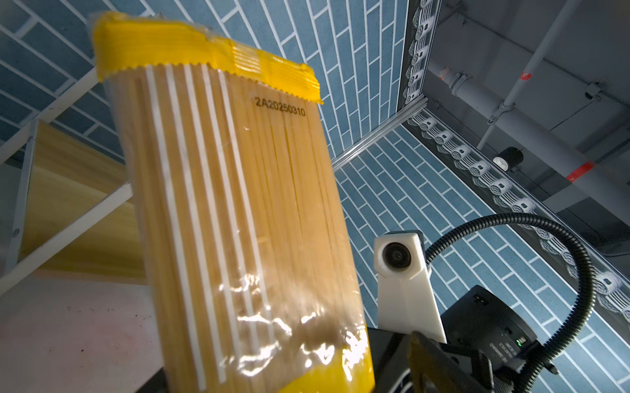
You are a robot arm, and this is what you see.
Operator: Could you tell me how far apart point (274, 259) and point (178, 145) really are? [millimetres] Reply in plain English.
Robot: Taking depth into account, point (274, 259) and point (178, 145) are 46 millimetres apart.
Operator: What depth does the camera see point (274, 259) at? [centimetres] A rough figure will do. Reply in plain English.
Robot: Measured from the camera, point (274, 259) is 8 centimetres away.
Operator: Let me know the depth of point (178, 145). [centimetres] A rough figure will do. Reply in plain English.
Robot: Relative to the camera, point (178, 145) sits at a depth of 7 centimetres.
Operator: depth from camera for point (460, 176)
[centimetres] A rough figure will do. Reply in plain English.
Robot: Point (460, 176) is at a depth of 74 centimetres.
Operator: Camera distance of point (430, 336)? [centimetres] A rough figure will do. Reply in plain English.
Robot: The camera is separated from point (430, 336) by 16 centimetres.
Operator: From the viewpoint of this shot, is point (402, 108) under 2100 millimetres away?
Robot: yes
